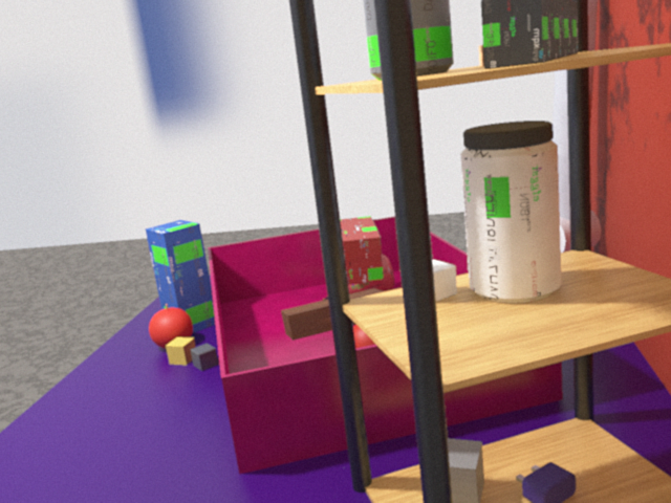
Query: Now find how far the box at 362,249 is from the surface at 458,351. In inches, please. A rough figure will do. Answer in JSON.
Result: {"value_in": 23}
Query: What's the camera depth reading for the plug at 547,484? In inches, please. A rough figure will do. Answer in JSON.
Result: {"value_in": 23}
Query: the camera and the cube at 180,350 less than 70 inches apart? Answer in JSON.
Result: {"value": true}
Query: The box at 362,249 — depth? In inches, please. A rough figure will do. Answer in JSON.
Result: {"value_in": 42}
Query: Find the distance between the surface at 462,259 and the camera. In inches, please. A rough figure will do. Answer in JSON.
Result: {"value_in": 40}
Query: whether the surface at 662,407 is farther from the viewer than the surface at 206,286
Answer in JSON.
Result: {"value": false}
